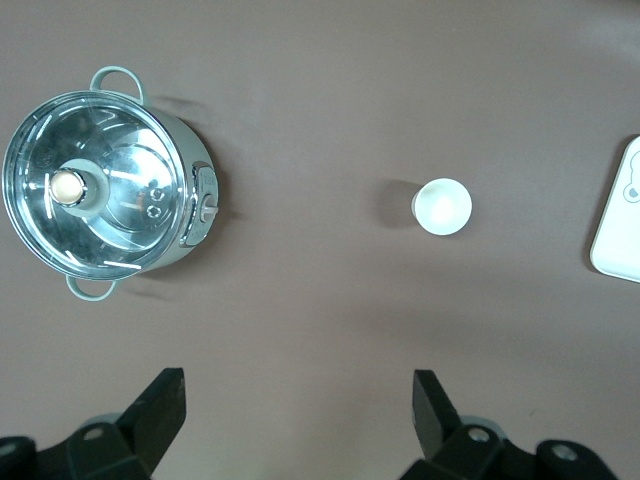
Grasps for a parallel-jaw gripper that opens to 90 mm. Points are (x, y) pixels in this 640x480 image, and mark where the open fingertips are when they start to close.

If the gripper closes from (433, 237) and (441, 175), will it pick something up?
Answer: Yes

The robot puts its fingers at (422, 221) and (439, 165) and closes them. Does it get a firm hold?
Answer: No

